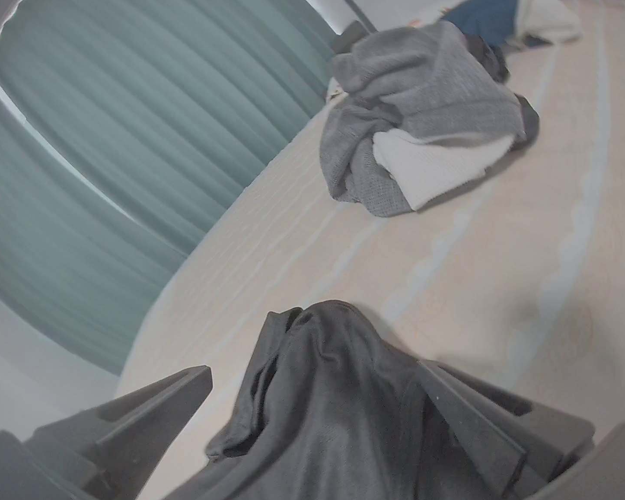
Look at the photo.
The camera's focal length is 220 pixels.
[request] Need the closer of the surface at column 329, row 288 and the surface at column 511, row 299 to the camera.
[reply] the surface at column 511, row 299
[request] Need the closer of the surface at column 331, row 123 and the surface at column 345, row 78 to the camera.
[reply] the surface at column 345, row 78
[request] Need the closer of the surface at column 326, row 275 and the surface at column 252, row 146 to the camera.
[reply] the surface at column 326, row 275
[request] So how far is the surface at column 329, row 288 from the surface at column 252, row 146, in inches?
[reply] 50in
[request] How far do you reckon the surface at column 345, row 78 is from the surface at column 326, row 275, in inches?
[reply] 9in
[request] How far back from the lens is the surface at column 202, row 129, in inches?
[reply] 43in
